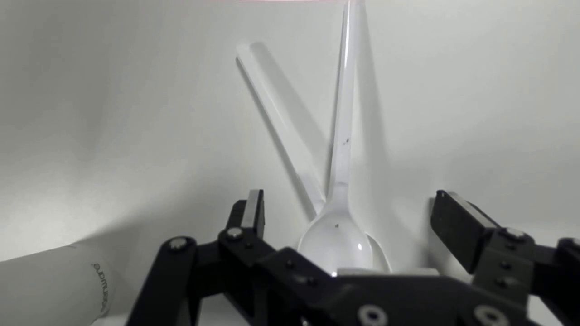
what depth is the spot at pixel (56, 195) at
I need it in centimetres. -> 21.7 cm
how far away is the spot at pixel (213, 138) from the camera in this shot
I need it in centimetres. -> 18.6 cm
The spot at pixel (480, 118) and the spot at pixel (94, 141): which of them is farther from the lens? -> the spot at pixel (94, 141)
For the spot at pixel (112, 219) and the spot at pixel (311, 203), which is farther from the camera? -> the spot at pixel (112, 219)
What's the depth to the spot at pixel (152, 279)? I need it in centimetres. -> 9.0 cm
What's the distance between the spot at pixel (112, 219) and the spot at pixel (56, 195)? I need it in centimetres. -> 4.8 cm
